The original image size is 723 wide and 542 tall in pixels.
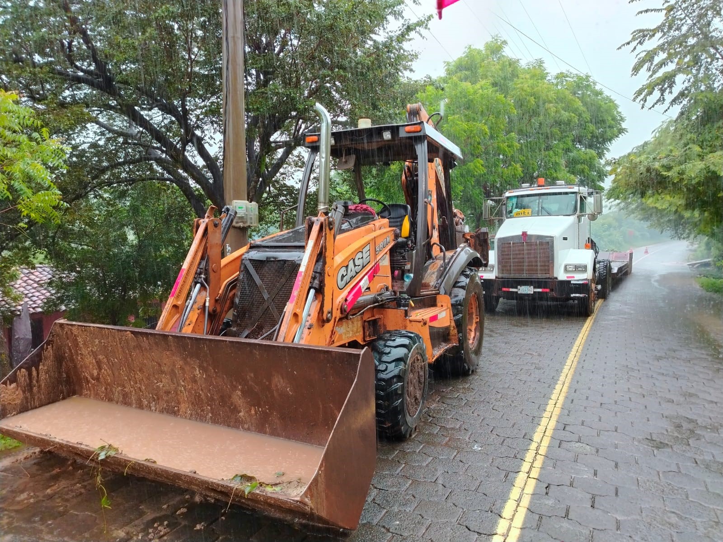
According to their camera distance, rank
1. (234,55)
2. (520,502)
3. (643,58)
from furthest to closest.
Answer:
(643,58)
(234,55)
(520,502)

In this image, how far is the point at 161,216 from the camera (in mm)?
11273

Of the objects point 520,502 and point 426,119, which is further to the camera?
point 426,119

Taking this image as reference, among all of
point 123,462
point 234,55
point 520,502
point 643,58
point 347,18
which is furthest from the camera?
point 643,58

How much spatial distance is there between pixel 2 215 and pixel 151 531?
6811mm

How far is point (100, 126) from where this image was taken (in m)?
10.0

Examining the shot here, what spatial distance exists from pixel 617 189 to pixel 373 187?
6156mm

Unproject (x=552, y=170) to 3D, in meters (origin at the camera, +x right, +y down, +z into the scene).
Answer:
(7.44, -3.92, 19.72)

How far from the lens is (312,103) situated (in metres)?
9.55

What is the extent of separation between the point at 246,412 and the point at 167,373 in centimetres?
70

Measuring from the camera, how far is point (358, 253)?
4.49m

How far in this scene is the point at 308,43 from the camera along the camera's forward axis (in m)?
9.34

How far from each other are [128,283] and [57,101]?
383cm

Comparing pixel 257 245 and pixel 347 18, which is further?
pixel 347 18

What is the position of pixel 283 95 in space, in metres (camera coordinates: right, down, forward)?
(-1.44, -3.25, 9.33)

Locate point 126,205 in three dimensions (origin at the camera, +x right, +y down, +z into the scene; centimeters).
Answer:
(-520, -146, 1120)

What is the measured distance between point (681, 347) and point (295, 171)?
884cm

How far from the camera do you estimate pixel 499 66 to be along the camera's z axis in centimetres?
2067

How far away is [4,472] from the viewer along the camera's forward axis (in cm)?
383

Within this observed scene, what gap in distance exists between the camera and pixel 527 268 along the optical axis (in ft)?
36.5

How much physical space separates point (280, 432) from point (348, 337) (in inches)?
54.1

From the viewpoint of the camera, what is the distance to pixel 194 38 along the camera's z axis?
9109 mm

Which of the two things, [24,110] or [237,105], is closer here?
[24,110]
